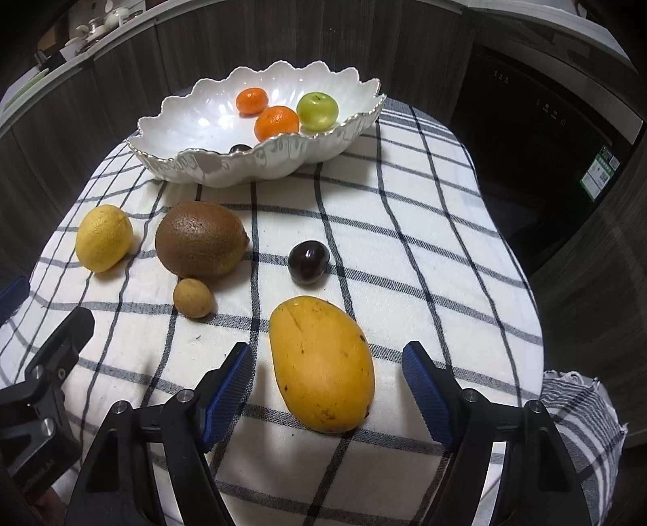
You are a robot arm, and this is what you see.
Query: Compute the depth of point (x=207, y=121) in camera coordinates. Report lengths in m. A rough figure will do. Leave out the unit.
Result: 0.27
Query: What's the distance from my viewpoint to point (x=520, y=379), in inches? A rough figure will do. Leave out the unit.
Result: 5
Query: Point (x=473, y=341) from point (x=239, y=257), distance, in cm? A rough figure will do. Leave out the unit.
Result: 17
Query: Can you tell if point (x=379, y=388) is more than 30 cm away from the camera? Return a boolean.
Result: false
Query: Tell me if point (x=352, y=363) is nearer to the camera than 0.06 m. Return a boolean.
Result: false
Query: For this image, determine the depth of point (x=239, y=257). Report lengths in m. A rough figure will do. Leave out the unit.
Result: 0.15
